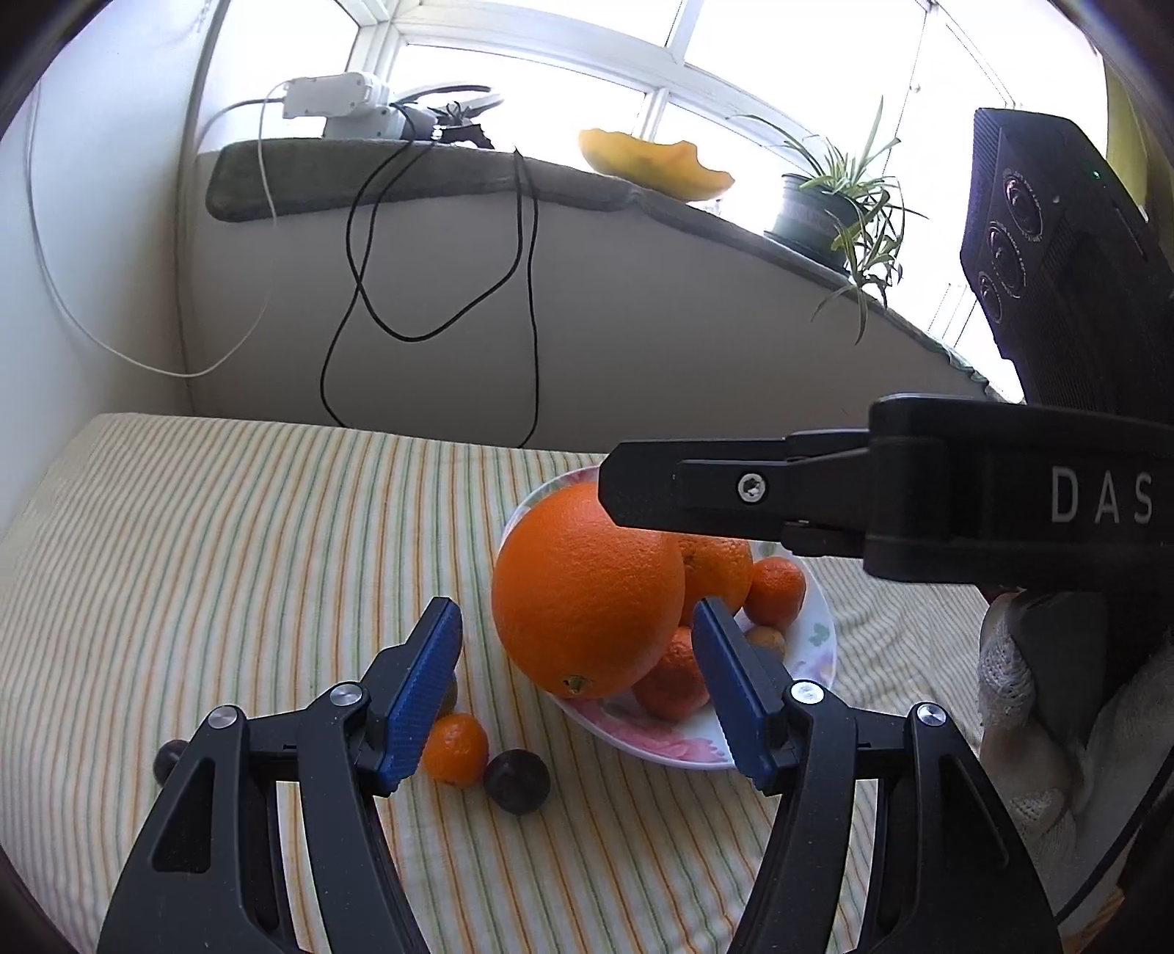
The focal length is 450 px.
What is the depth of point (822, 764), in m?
0.054
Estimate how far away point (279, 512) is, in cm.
20.6
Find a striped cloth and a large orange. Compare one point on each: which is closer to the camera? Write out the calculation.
Striped cloth: at (315, 564), depth ≈ 19.1 cm
Large orange: at (588, 594), depth ≈ 12.3 cm
Comparison: 12.3 < 19.1
Answer: large orange
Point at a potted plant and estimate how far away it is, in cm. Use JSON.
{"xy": [866, 220], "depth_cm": 37.7}
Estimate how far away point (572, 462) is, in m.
0.312
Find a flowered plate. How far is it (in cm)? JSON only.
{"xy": [690, 743], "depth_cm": 15.0}
